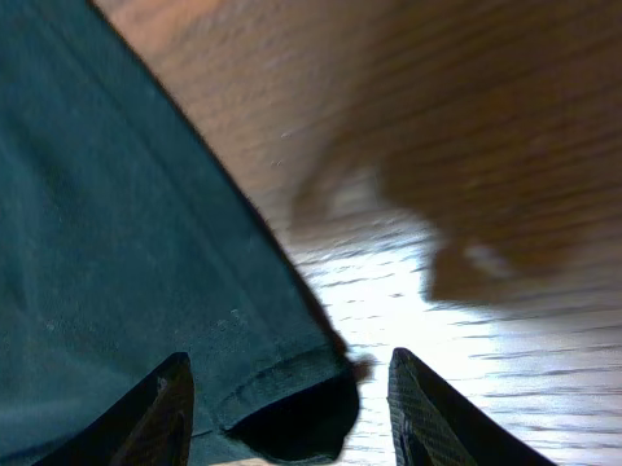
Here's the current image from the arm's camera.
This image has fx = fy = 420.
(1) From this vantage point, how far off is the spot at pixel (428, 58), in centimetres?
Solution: 9.4 cm
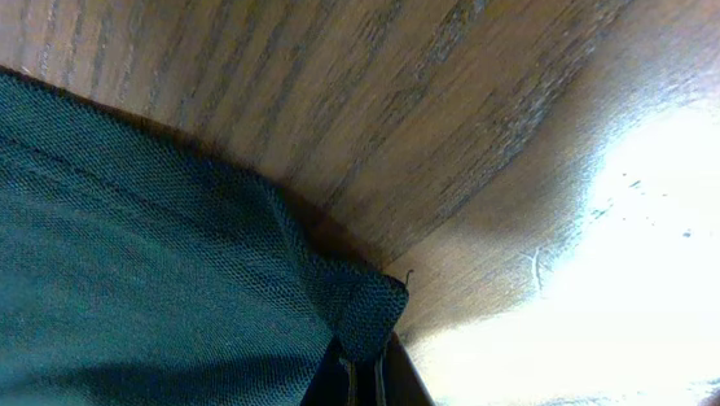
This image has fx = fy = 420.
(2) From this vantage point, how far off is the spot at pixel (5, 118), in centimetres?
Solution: 8.8 cm
